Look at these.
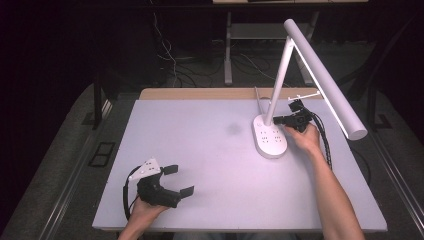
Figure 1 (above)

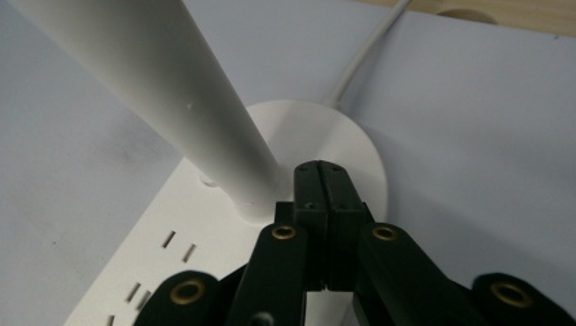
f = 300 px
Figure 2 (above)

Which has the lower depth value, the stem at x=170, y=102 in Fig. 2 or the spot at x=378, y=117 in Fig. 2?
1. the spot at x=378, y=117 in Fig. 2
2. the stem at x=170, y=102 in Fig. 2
2.
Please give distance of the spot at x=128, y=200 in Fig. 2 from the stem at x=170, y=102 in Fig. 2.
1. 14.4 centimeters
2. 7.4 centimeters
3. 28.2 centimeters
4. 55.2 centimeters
1.
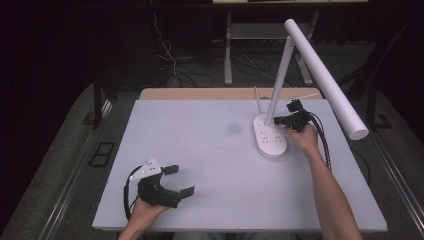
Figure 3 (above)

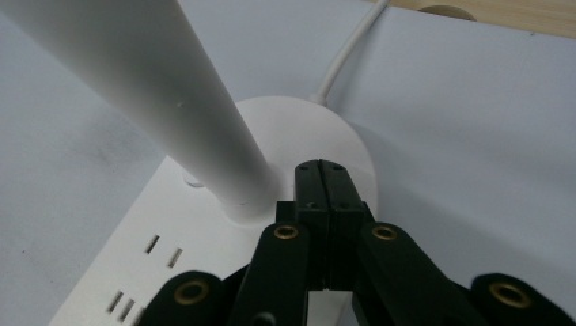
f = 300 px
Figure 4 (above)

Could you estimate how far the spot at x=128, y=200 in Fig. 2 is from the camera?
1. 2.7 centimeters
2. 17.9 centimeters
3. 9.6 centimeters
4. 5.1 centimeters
2.
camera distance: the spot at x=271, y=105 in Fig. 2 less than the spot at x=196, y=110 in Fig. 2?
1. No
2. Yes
1.
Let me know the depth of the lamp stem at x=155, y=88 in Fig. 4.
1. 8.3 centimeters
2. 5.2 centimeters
2.
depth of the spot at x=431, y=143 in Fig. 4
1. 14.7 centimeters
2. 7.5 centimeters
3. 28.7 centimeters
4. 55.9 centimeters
1.
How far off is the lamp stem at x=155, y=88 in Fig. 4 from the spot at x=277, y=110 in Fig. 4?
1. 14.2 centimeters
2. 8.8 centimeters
2.
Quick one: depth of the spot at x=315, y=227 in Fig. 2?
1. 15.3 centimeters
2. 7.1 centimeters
2.
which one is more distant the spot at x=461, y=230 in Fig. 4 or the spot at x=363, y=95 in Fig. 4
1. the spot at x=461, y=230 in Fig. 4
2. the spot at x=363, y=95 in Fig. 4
2.
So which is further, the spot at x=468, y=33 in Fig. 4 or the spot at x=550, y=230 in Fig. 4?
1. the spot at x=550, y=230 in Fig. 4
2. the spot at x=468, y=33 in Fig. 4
2.
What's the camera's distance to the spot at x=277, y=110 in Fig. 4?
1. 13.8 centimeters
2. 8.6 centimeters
1.
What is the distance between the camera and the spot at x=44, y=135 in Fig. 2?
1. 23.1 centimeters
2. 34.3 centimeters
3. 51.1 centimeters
1.
